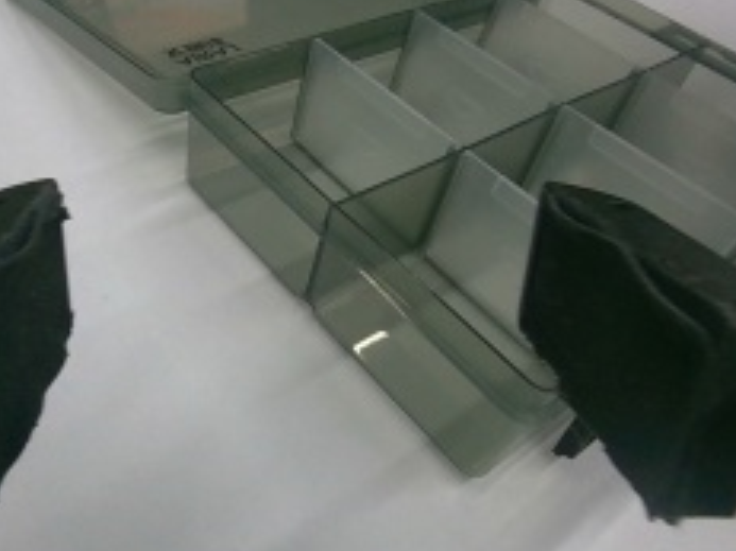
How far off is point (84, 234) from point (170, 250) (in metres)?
0.026

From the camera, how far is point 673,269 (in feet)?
0.280

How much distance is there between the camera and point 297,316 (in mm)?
196

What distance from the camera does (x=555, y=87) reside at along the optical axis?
0.914ft

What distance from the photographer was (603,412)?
0.094m

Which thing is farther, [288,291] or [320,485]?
[288,291]

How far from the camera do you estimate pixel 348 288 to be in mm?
179

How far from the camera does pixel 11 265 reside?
0.075m

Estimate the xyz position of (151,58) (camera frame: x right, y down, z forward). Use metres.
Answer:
(-0.086, -0.086, 0.261)

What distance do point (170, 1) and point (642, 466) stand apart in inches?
11.08

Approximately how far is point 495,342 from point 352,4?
0.195 meters

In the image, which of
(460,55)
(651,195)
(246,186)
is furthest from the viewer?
(460,55)

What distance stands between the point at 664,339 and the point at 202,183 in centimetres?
15.9

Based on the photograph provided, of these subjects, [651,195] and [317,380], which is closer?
[317,380]

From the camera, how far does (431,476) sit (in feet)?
0.570

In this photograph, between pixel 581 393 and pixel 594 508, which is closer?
pixel 581 393

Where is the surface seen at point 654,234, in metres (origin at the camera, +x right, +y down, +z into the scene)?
(0.035, -0.005, 0.094)

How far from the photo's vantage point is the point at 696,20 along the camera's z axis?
41.9 cm

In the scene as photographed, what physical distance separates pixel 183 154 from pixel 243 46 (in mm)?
78

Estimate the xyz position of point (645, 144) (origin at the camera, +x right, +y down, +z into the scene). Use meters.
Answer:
(0.096, -0.047, 0.263)

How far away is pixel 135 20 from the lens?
0.917 ft

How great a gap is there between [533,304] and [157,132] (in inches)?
6.71

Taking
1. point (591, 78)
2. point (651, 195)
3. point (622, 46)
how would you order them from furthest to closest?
point (622, 46), point (591, 78), point (651, 195)
